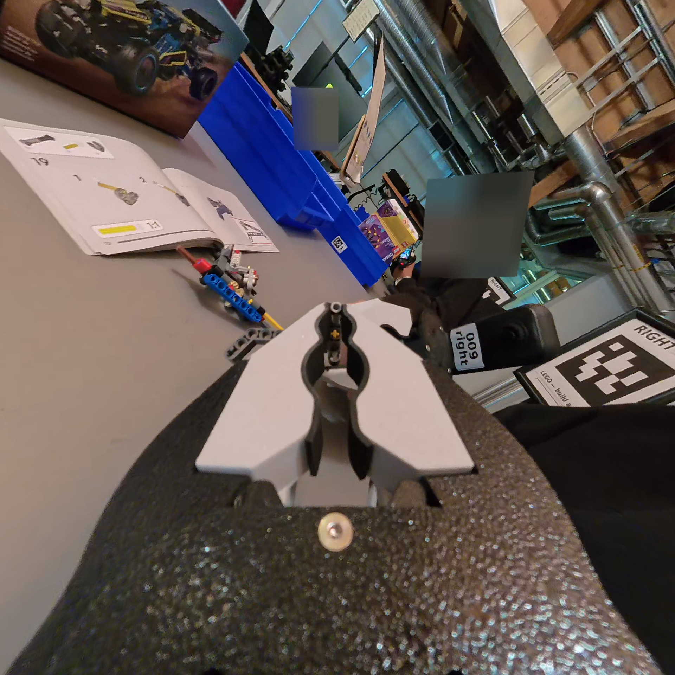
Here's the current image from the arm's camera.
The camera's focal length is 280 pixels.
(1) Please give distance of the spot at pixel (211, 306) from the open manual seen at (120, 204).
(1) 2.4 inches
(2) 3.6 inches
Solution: (2)
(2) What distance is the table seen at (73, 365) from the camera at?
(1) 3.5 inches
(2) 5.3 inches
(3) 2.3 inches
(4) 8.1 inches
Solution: (2)
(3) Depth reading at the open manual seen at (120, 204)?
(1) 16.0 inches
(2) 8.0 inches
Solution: (2)
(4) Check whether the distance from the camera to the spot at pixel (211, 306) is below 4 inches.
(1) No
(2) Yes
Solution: (1)
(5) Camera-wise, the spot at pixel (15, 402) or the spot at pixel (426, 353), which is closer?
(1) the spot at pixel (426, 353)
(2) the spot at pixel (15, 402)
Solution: (2)
